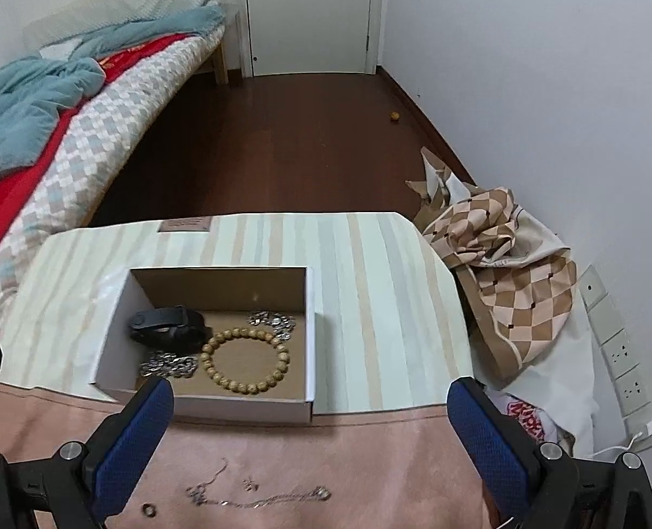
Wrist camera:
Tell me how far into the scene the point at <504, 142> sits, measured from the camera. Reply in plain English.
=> The point at <504, 142> sits 0.906 m from the camera.
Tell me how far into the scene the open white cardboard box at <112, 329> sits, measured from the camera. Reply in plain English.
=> The open white cardboard box at <112, 329> sits 0.239 m from the camera.
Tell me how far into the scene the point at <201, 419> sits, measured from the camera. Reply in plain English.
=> The point at <201, 419> sits 0.256 m from the camera.
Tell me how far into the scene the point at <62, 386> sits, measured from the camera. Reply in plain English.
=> The point at <62, 386> sits 0.254 m from the camera.
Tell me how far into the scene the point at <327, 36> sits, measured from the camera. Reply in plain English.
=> The point at <327, 36> sits 1.831 m from the camera.
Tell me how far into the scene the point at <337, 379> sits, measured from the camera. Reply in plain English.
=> The point at <337, 379> sits 0.289 m from the camera.
